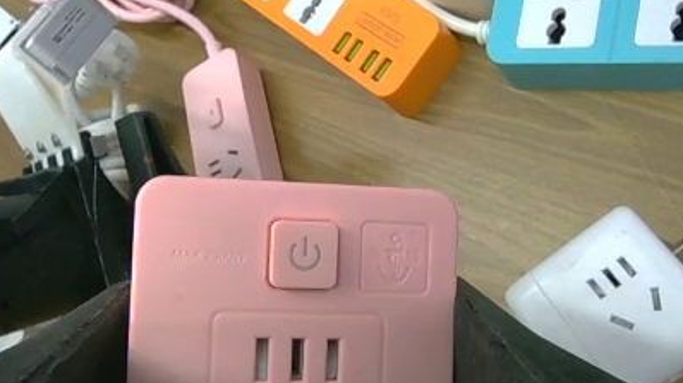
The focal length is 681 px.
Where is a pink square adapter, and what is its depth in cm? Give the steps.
Pixel: (293, 236)
Opposite edges: (128, 344), (451, 356)
Size in pixels = √((451 - 128)² + (356 - 344)²) = 323 px
Real size ≈ 5.7 cm
Depth = focal length · real size / size in pixels = 681 · 5.7 / 323 = 12.0 cm
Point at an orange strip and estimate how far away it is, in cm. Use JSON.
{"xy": [345, 12], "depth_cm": 36.2}
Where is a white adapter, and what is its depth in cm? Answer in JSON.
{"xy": [628, 296], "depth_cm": 23.3}
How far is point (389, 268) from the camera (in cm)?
12.3
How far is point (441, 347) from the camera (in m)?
0.123
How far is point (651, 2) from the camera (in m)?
0.276
